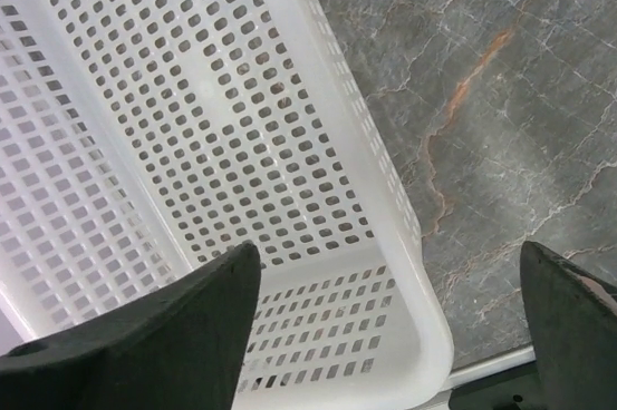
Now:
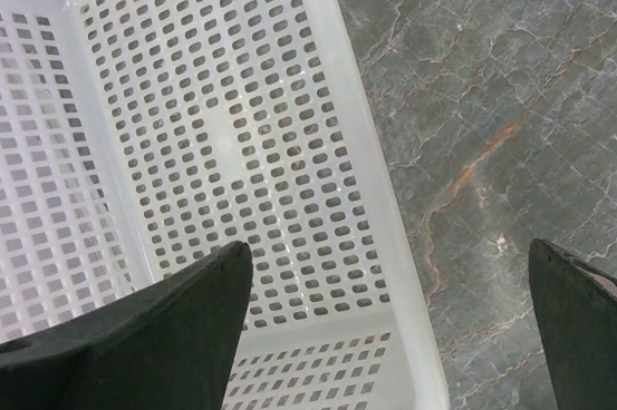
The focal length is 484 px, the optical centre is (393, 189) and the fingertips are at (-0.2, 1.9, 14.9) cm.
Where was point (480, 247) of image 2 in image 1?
[483, 168]
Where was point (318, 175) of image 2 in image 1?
[306, 111]
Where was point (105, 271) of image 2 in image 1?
[121, 229]
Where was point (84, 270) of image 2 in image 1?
[100, 231]
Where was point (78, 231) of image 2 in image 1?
[85, 195]
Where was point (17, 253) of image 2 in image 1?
[31, 226]
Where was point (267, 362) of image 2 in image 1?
[288, 298]
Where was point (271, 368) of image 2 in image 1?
[292, 304]
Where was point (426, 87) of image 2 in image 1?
out of view
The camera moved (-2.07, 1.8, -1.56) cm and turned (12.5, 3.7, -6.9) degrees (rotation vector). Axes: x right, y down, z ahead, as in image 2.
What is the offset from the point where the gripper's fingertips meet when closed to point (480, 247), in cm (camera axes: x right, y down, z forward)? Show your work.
Match in image 1: (483, 168)
Lens distortion: small
Corrected for the turn = (483, 168) rotated by (-12.5, -3.7, 6.9) degrees = (448, 283)
Disparity in y = 283 - 247 = 36 px
Pixels from centre = 283 - 189 = 94 px
Depth = (focal length × move down - pixels from centre × move ahead) / disparity = (484 × 1.8 - 94 × (-1.56)) / 36 = (871.2 - (-146.64)) / 36 = 1017.84 / 36 = 28.3 cm
Right of the camera = (x - centre x) × depth / focal length = (480 - 393) × 28.3 / 484 = 5.1 cm
Down from the camera = (y - centre y) × depth / focal length = (247 - 189) × 28.3 / 484 = 3.4 cm
Offset = (right, down, depth) - fingertips = (5.1, 3.4, 28.3) - (-0.2, 1.9, 14.9) = (5.3, 1.5, 13.4) cm
Would closing now pinch that exact spot? no
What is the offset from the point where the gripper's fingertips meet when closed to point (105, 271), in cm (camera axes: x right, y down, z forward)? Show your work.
Match in image 1: (121, 229)
Lens distortion: small
Corrected for the turn = (121, 229) rotated by (-12.5, -3.7, 6.9) degrees = (58, 304)
Disparity in x = 58 - 105 = -47 px
Pixels from centre = 58 - 393 = -335 px
Depth = (focal length × move right - pixels from centre × move ahead) / disparity = (484 × (-2.07) - (-335) × (-1.56)) / (-47) = (-1001.88 - 522.6) / (-47) = -1524.48 / (-47) = 32.4 cm
Right of the camera ≈ -19.6 cm
Down from the camera ≈ 5.5 cm
Offset = (right, down, depth) - fingertips = (-19.6, 5.5, 32.4) - (-0.2, 1.9, 14.9) = (-19.4, 3.6, 17.5) cm
Would closing now pinch that exact spot? no
